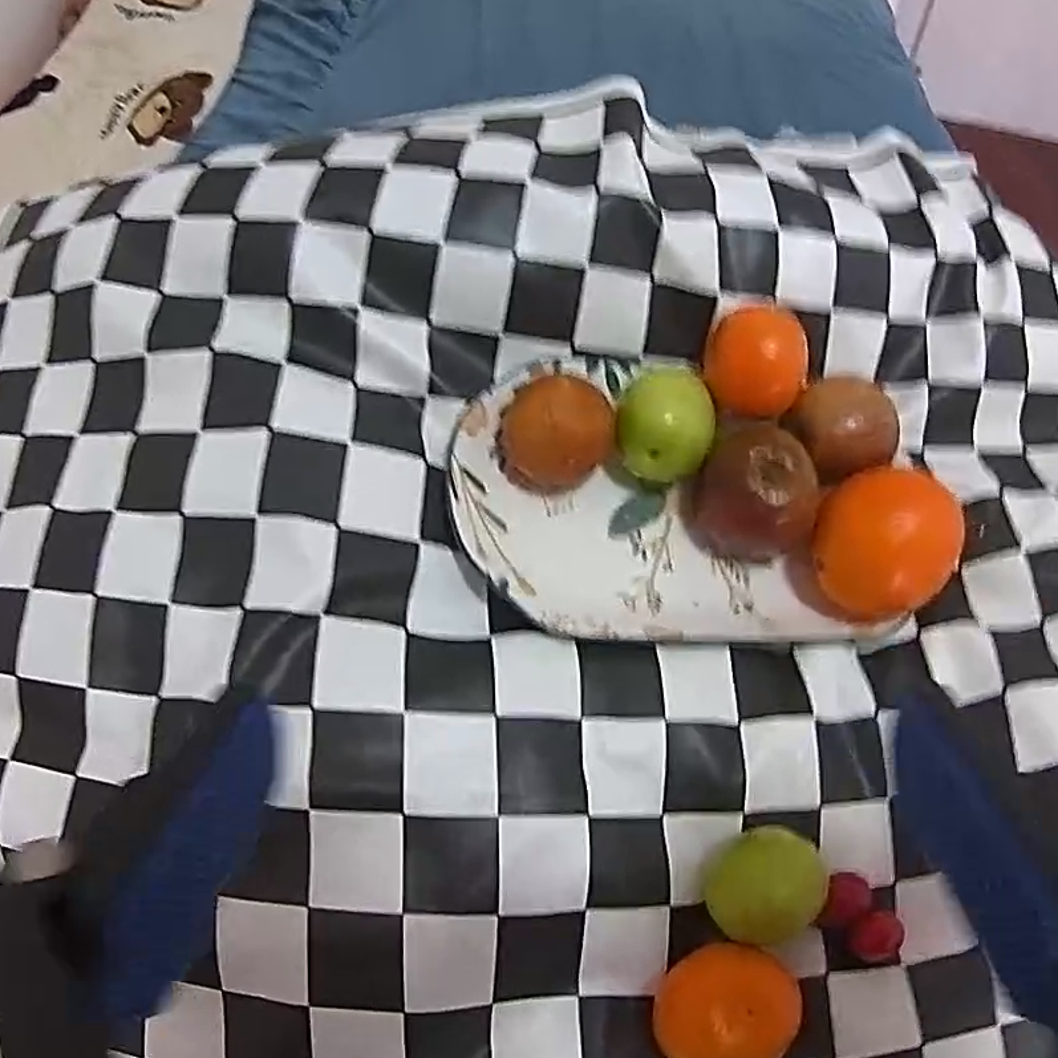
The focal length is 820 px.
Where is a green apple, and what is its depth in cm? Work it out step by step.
Pixel: (667, 412)
Endpoints: (666, 365), (666, 485)
Size in the image = 485 − 365 = 120 px
Actual size ≈ 6.0 cm
Depth = focal length × actual size / size in the image = 820 × 6.0 / 120 = 41.0 cm
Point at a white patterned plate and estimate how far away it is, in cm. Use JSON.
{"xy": [600, 562], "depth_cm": 40.3}
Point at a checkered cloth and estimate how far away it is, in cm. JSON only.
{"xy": [173, 471], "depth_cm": 35.6}
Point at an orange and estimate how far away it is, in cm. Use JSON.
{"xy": [725, 1017], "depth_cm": 26.6}
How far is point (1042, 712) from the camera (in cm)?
34.9
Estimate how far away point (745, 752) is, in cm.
34.7
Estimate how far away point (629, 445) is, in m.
0.404
